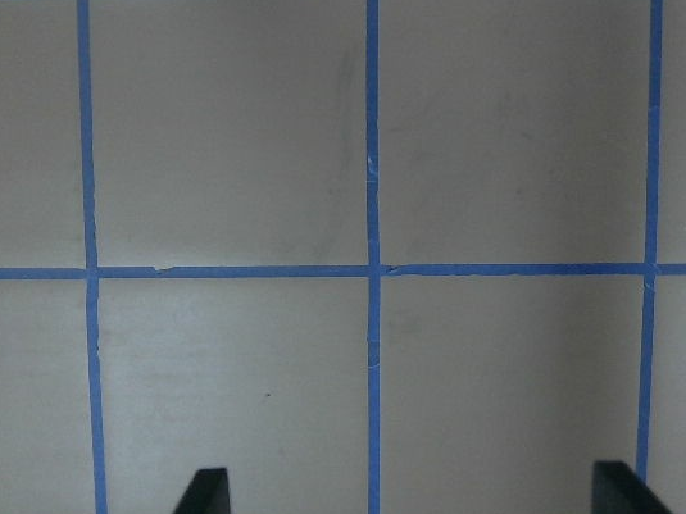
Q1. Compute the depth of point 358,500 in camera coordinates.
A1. roughly 52.9 cm

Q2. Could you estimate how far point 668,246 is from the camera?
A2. roughly 50.0 cm

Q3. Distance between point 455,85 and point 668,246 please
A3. roughly 22.8 cm

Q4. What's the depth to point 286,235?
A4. roughly 51.5 cm

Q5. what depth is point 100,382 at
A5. roughly 53.3 cm

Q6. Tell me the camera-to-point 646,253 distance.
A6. roughly 50.1 cm

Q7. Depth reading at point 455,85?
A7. roughly 49.9 cm

